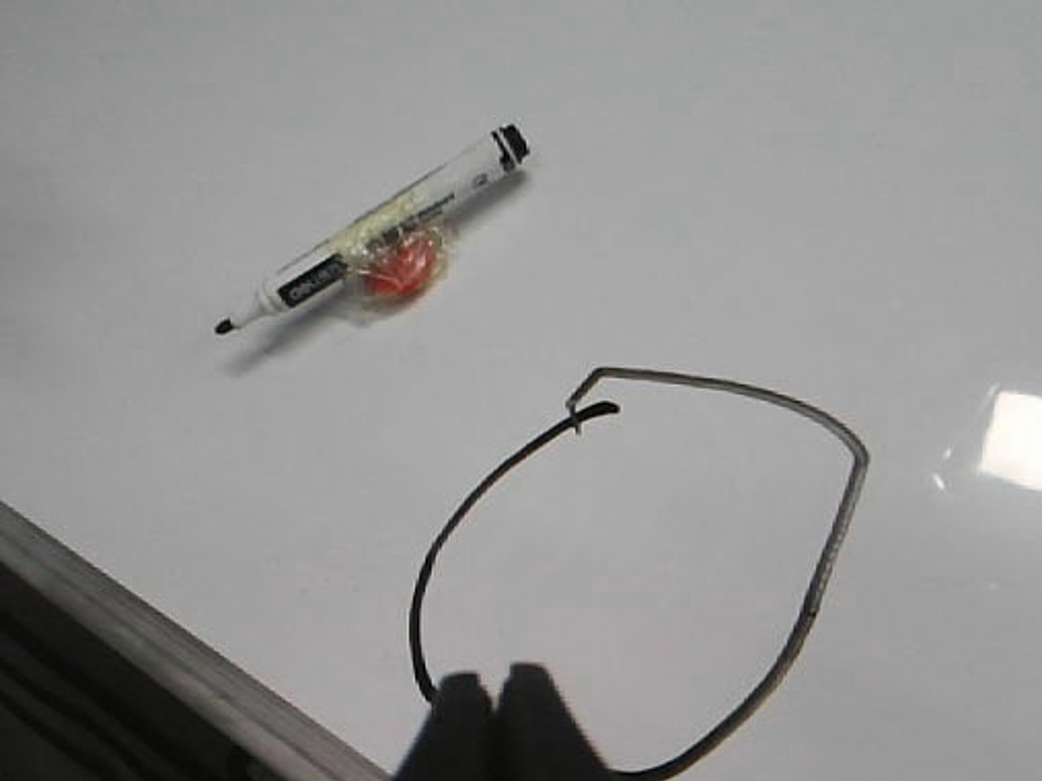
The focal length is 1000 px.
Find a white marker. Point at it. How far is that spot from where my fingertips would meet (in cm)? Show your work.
Where the fingertips would meet: at (507, 745), depth ≈ 11.7 cm
White marker: at (496, 155), depth ≈ 37.1 cm
Ahead = object depth − fingertip depth = 37.1 − 11.7 = 25.4 cm
Right of the fingertips ≈ -0.3 cm
Down from the fingertips ≈ -14.8 cm
Distance = √(ahead² + right² + down²) = √(25.4² + (-0.3)² + (-14.8)²) = 29.4 cm
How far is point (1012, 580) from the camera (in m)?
0.267
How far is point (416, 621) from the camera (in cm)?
33.3
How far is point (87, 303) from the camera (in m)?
0.461
